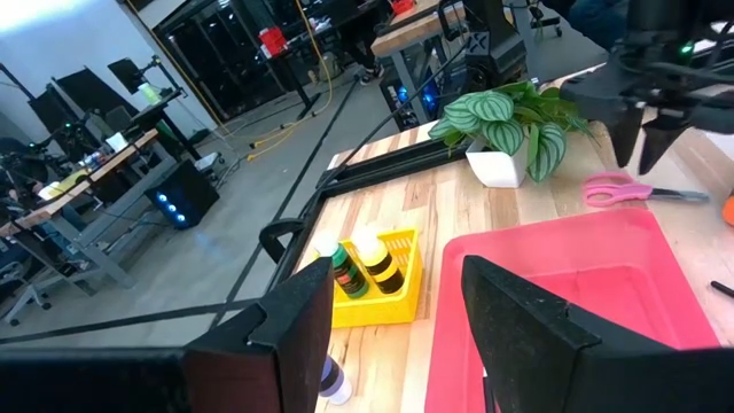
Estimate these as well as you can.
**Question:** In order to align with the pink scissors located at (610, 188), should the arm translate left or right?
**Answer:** right

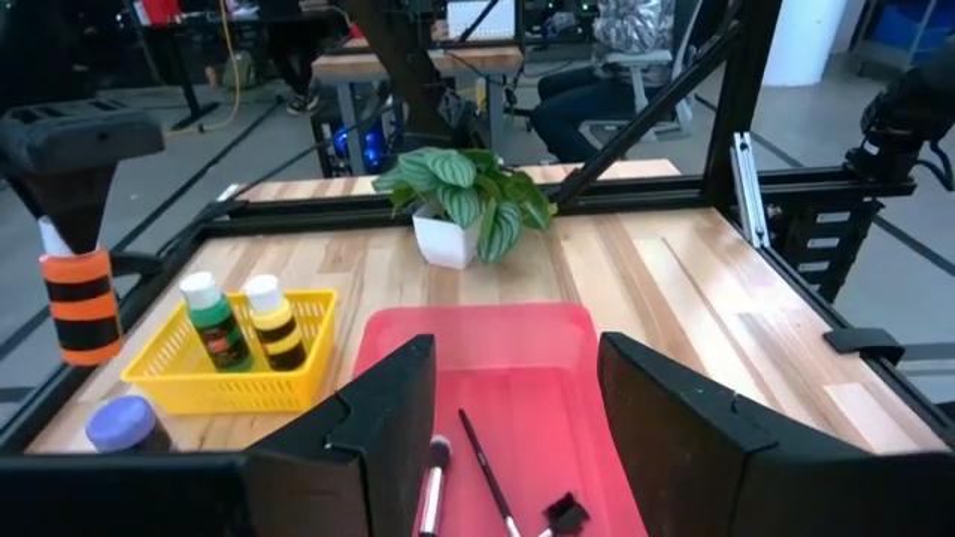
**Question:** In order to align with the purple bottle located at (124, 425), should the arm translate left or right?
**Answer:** left

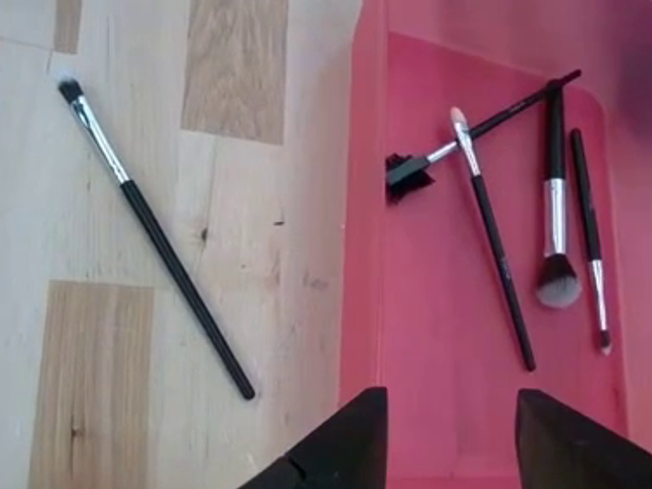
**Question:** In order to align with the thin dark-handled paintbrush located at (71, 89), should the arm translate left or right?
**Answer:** left

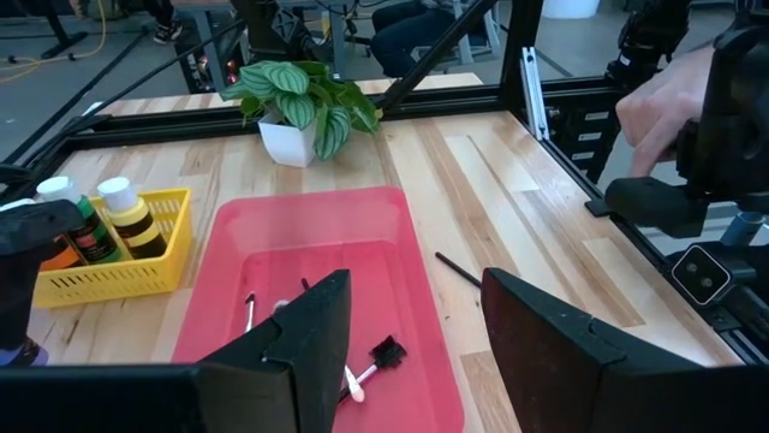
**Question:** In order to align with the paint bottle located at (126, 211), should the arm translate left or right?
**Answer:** left

